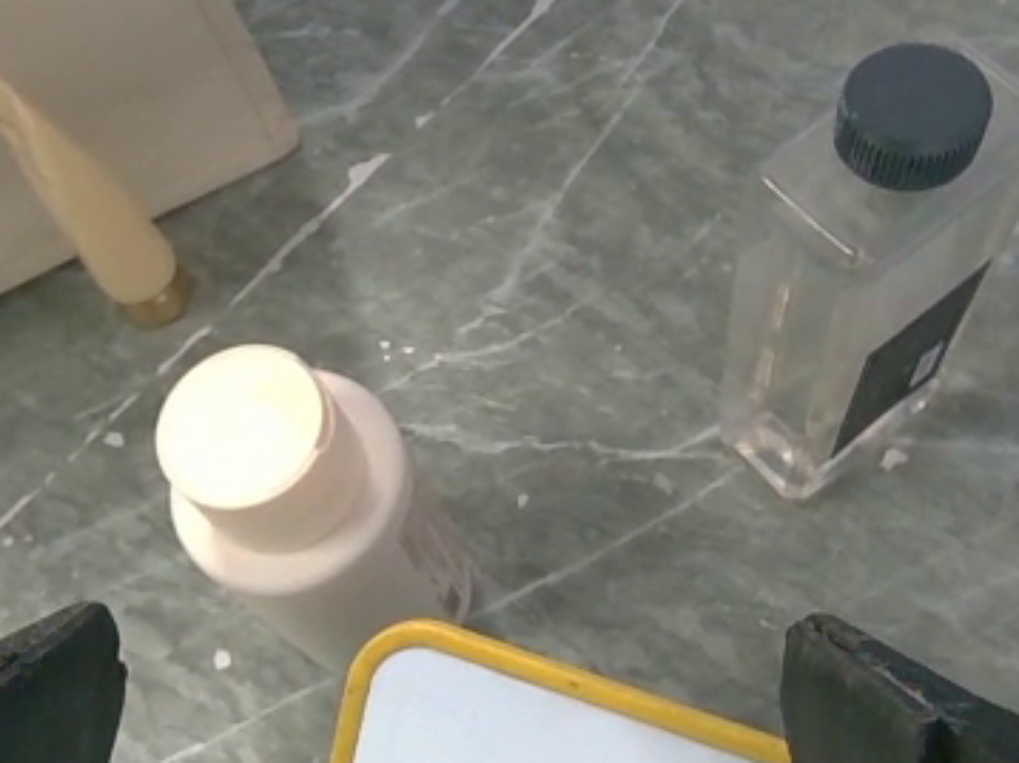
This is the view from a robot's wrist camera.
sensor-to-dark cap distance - 26.6 centimeters
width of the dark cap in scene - 3.3 centimeters
